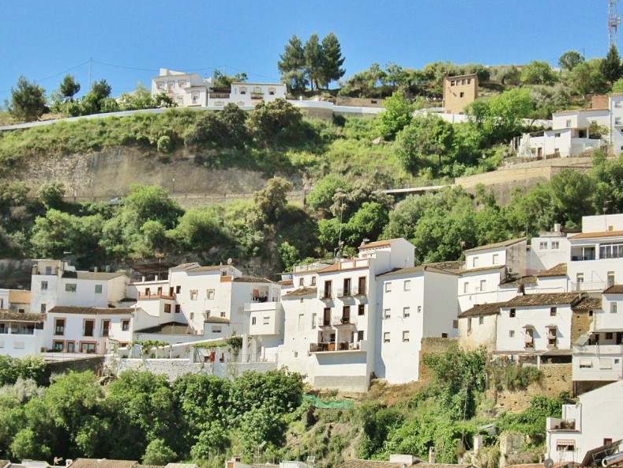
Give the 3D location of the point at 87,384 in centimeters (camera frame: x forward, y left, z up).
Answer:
(6310, 1186, -795)

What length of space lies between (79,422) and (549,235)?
26.5 m

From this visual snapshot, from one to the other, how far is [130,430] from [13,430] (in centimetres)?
584

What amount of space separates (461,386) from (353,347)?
29.1 ft

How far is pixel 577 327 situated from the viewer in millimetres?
53534

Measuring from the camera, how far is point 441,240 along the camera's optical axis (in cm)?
7322

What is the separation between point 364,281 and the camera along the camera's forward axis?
6193cm

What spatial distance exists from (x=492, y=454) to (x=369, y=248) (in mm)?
20513

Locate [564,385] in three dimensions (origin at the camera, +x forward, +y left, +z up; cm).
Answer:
(5094, -1071, -641)

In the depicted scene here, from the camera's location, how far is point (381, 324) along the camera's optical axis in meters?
61.0

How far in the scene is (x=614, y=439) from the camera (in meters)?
45.1

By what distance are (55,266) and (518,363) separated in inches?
1362

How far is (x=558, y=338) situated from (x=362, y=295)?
38.1 ft

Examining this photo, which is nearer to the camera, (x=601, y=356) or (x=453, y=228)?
(x=601, y=356)

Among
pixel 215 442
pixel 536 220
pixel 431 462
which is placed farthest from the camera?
pixel 536 220

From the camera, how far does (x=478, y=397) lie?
173 ft

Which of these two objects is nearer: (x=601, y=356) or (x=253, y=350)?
(x=601, y=356)

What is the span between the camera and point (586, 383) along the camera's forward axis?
50.6 metres

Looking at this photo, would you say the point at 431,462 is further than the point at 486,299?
No

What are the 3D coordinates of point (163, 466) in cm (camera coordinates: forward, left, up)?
(5135, 635, -1001)

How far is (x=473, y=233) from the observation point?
73.3 metres

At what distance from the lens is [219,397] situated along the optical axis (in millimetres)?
60790

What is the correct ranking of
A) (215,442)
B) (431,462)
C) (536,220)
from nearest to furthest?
(431,462) < (215,442) < (536,220)
